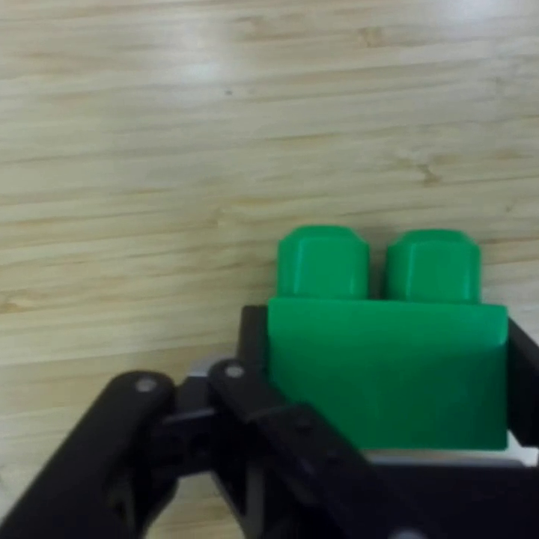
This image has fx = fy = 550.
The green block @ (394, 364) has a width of 2.4 inches.
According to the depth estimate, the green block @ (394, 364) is 5.6 inches from the camera.
